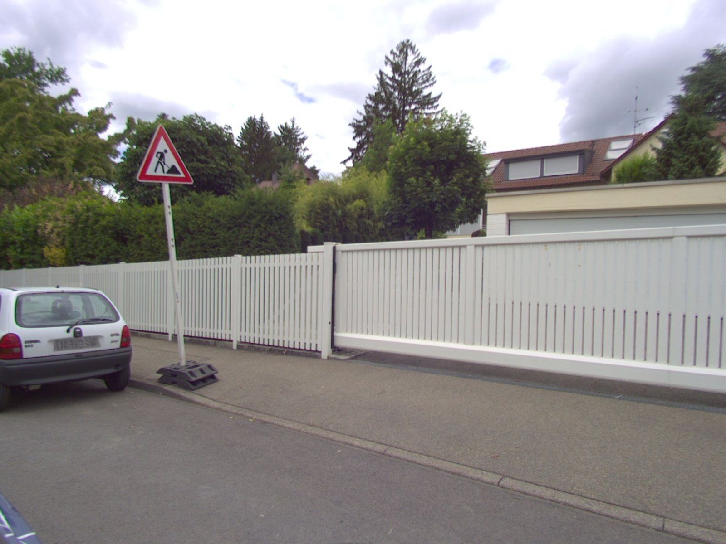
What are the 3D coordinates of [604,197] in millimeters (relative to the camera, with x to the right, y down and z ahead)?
(5389, -1612, 10312)

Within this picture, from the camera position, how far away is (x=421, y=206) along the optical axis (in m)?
14.8

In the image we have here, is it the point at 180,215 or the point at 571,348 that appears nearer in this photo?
the point at 571,348

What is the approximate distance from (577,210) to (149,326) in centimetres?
1012

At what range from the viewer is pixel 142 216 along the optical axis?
1134 centimetres

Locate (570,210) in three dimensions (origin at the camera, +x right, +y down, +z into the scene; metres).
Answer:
(4.89, -1.42, 10.86)

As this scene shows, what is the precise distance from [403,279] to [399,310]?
44 cm

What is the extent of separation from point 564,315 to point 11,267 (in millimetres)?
18390

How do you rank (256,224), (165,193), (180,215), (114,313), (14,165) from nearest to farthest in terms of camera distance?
1. (114,313)
2. (256,224)
3. (180,215)
4. (165,193)
5. (14,165)

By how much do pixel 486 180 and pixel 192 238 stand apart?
33.6ft

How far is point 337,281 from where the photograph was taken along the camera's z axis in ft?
22.9

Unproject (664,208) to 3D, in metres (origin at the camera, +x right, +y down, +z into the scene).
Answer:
(6.42, -1.32, 9.84)

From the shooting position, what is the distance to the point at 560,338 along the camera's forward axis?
5.16 m

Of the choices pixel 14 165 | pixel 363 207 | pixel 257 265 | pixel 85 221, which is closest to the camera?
pixel 257 265

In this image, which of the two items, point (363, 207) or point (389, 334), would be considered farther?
point (363, 207)

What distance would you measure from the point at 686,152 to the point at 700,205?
827cm

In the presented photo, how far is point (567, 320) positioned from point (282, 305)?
429 cm

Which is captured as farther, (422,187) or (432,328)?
(422,187)

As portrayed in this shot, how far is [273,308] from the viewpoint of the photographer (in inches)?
300

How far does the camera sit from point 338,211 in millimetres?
35497

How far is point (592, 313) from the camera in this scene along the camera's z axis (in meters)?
4.98

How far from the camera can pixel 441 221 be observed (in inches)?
579

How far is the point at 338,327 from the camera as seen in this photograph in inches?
275
